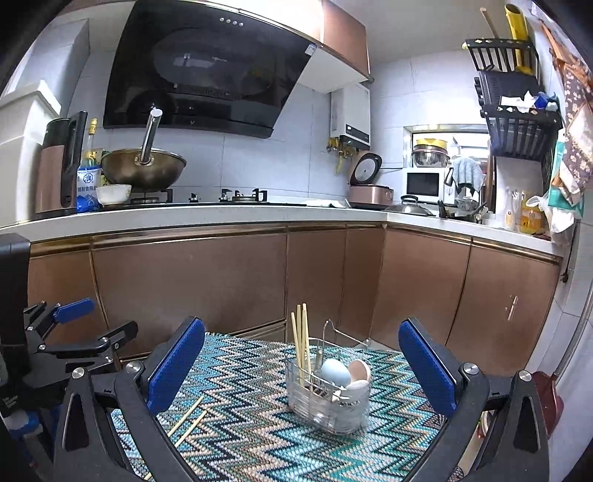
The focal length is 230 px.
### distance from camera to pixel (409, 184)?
146.4 centimetres.

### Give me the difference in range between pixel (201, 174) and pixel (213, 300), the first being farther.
41.9 centimetres.

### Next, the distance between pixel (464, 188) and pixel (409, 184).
43.8 centimetres.

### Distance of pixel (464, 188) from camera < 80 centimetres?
Nope.

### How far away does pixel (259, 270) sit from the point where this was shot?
67.9 centimetres.

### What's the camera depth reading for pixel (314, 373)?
29.6 centimetres.

